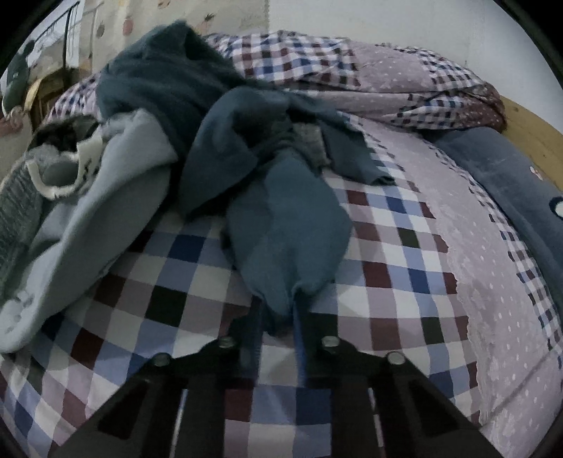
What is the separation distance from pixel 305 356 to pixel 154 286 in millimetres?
113

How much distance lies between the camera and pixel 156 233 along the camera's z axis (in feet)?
0.526

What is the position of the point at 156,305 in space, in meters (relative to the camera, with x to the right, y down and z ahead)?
(-0.080, 0.040, 0.123)

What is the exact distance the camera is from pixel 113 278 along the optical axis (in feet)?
0.418

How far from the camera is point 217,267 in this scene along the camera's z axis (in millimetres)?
149

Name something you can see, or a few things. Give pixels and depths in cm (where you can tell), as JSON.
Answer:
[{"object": "teal garment", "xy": [281, 229], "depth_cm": 14.5}, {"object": "light blue-grey trousers", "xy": [88, 218]}]

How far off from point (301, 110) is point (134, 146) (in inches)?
7.67

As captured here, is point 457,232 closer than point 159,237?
No

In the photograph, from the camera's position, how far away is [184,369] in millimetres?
62

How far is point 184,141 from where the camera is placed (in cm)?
15.7

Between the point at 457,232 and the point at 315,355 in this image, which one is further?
the point at 457,232

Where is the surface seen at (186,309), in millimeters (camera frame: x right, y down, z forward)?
(-59, 41, 126)

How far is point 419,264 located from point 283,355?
0.154 m

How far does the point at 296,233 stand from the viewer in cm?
14.3

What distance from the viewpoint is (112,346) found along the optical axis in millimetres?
97

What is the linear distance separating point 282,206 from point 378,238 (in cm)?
10.2

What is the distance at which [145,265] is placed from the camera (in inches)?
5.50

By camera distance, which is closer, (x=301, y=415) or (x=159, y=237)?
(x=301, y=415)
